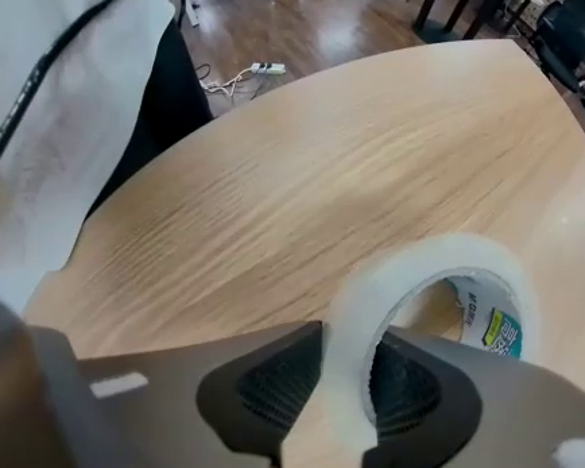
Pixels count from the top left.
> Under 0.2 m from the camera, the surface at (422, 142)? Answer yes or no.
yes
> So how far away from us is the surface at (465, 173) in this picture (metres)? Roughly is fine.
0.11 m
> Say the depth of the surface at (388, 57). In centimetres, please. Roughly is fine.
13 cm
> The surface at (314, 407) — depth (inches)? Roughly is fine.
4 in
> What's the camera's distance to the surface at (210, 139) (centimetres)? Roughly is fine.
14 cm
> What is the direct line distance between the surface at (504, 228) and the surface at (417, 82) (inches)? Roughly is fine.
6 in
